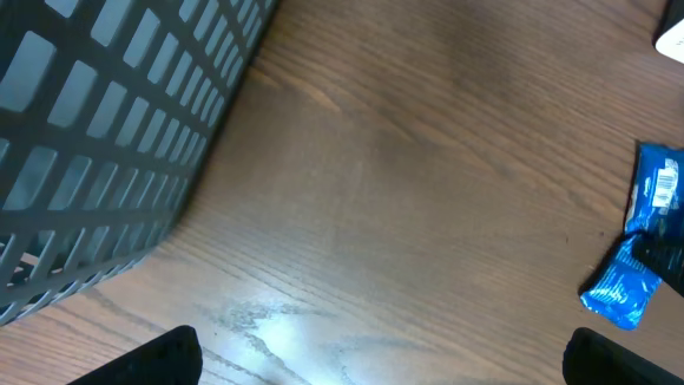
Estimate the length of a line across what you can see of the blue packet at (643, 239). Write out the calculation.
Real size ≈ 18.5 cm
Edges: (612, 320), (678, 150)
Apparent size = √((678 − 612)² + (320 − 150)²) = 182 px
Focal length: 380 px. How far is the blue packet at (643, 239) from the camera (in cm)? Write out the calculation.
Distance = focal length × real size / apparent size = 380 × 18.5 / 182 = 38.6 cm
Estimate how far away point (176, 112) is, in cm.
23.3
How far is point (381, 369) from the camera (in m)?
0.367
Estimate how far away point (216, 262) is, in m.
0.355
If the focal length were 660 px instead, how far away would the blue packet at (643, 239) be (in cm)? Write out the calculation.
Distance = focal length × real size / apparent size = 660 × 18.5 / 182 = 67.1 cm
